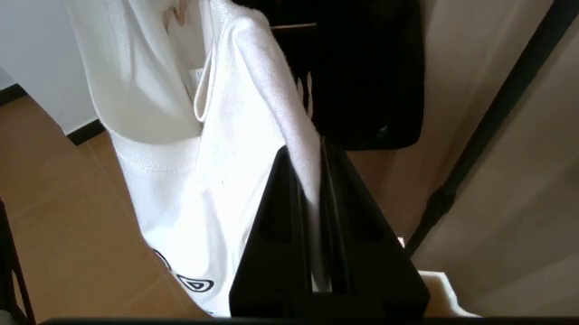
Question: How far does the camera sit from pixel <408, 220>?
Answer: 99.6 centimetres

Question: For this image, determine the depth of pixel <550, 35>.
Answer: 23.5 centimetres

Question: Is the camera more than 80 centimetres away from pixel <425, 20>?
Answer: no

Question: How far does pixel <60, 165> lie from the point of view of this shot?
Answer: 172.2 centimetres

